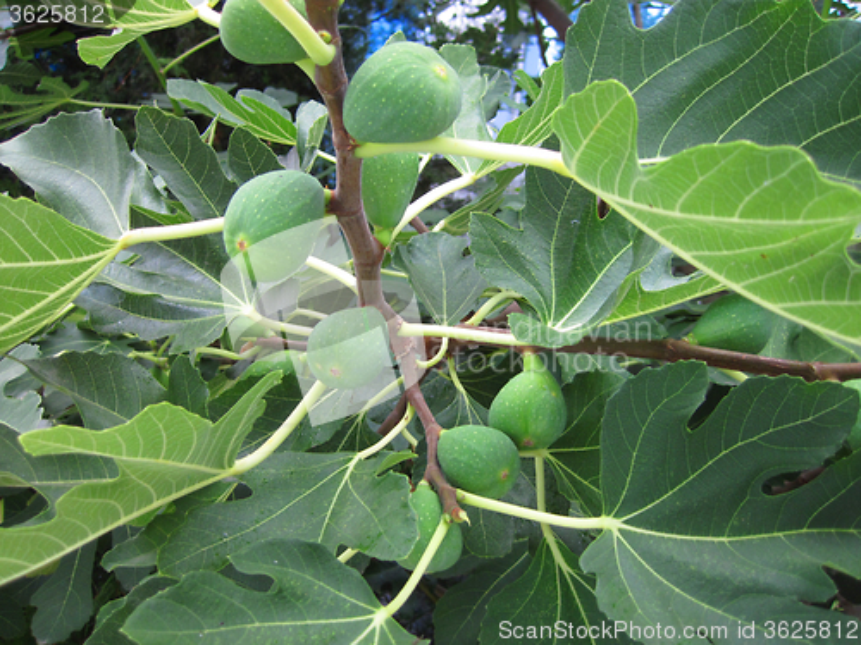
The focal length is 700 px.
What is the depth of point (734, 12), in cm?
25.2
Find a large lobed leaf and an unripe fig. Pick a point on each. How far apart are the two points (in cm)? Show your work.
Large lobed leaf: pixel (300, 511), depth ≈ 32.4 cm
Unripe fig: pixel (402, 95), depth ≈ 23.3 cm
Offset across the image ≈ 17.2 cm
Depth offset = 32.4 - 23.3 = 9.1 cm
Distance = sqrt(offset across the image^2 + depth offset^2) = sqrt(17.2^2 + 9.1^2) = 19.5 cm
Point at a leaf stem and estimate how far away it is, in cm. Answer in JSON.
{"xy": [472, 152], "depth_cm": 24.8}
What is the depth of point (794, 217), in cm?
19.5
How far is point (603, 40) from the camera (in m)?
0.26
